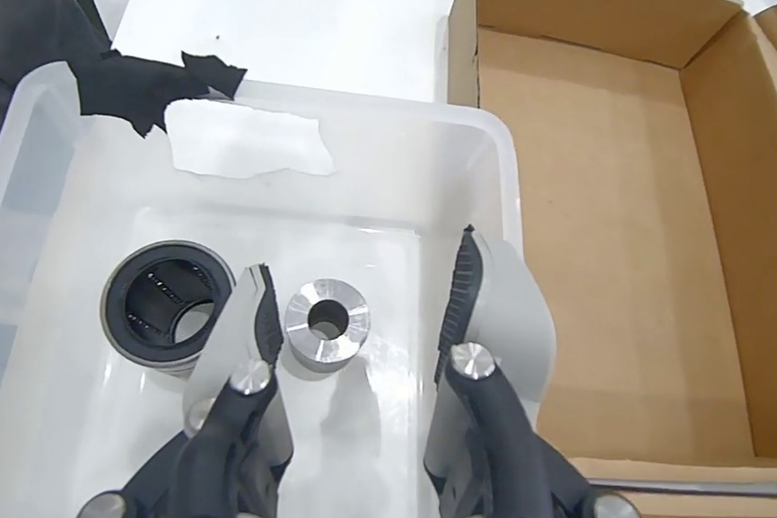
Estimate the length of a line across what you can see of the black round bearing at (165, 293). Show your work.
Actual size ≈ 5.1 cm
Edges: (131, 360), (191, 243)
Size in pixels = √((191 - 131)² + (360 - 243)²) = 131 px
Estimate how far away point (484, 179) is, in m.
0.194
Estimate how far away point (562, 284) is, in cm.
27.4
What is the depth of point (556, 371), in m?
0.255
